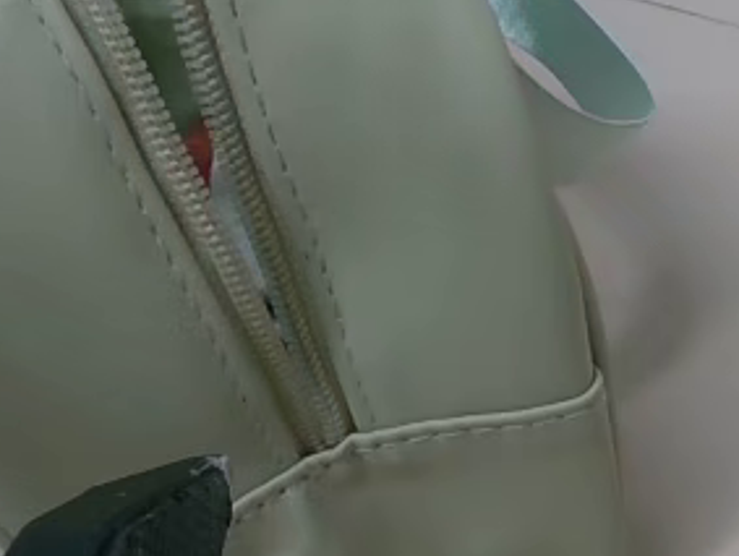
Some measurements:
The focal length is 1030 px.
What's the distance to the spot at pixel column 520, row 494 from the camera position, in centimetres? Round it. Approximately 16 centimetres
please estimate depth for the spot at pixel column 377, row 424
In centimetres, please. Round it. Approximately 15 centimetres
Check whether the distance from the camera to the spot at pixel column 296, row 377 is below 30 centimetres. Yes
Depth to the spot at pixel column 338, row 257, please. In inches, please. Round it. Approximately 6 inches
